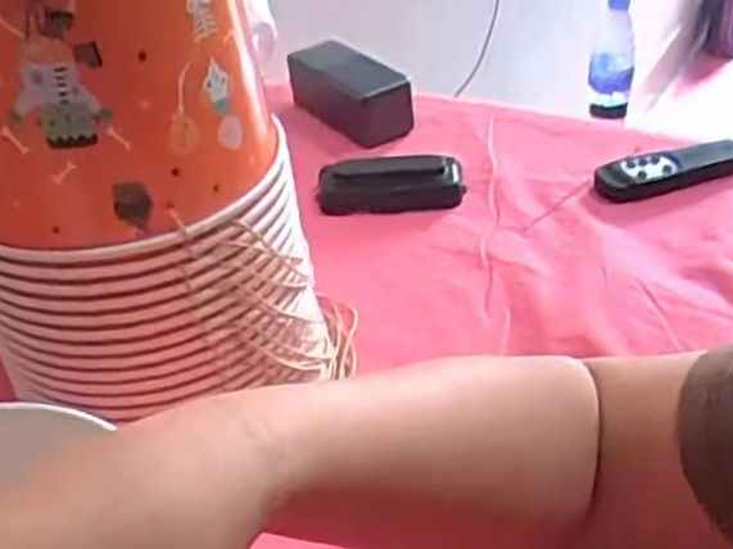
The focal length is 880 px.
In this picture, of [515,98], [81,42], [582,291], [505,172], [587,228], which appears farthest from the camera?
[515,98]

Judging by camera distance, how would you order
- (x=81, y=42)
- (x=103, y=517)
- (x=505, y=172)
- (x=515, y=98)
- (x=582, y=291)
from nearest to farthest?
(x=103, y=517) < (x=81, y=42) < (x=582, y=291) < (x=505, y=172) < (x=515, y=98)

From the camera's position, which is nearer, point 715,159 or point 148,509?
point 148,509

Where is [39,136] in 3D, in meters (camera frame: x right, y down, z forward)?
(-0.125, -0.053, 0.332)

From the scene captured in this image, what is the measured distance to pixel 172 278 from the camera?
0.37 metres

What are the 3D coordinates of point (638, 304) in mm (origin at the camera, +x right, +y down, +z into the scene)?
(163, 18, 531)

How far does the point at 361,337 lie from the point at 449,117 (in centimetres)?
30.9

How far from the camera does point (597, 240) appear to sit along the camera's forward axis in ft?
1.97

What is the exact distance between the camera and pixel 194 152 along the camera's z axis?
35.4cm

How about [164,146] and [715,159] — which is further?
[715,159]

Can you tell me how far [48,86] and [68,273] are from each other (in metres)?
0.08

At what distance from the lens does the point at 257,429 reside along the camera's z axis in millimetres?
240

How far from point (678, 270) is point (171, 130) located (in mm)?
353

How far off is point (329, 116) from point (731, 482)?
21.57 inches

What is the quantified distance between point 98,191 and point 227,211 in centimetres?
5.5

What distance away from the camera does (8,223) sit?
355 mm

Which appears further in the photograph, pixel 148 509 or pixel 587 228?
pixel 587 228

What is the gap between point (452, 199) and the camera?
0.66 meters

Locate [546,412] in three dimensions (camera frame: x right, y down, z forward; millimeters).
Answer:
(70, 54, 343)

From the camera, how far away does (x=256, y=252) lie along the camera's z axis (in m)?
0.39

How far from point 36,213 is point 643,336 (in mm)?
341

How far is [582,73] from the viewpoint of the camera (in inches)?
96.73

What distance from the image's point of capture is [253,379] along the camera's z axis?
1.395 feet
